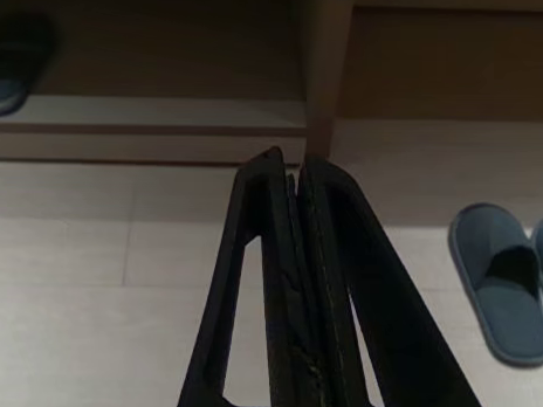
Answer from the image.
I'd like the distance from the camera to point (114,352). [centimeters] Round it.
~90 centimeters
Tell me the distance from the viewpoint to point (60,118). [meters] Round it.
~1.12 meters
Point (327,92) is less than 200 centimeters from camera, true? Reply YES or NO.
YES
